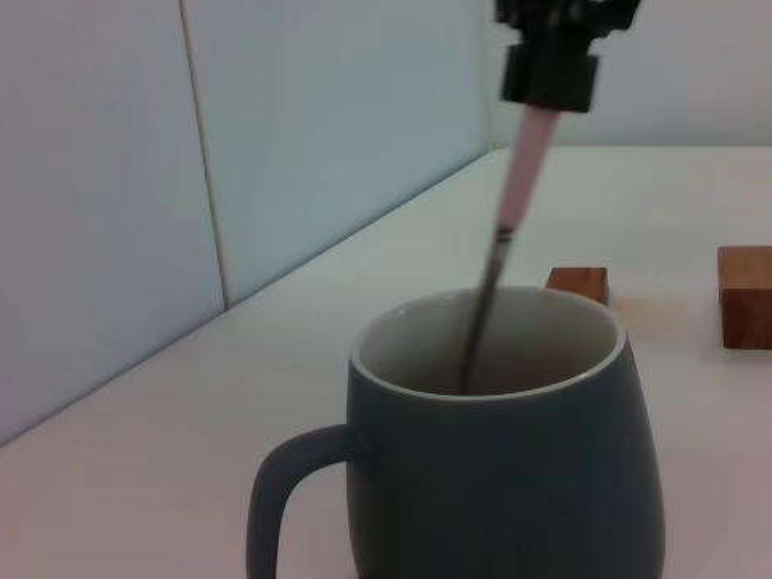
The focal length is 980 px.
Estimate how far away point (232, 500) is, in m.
0.377
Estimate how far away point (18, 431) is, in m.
0.450
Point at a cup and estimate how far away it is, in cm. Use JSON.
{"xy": [489, 450], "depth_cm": 24.7}
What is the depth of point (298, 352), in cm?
50.4
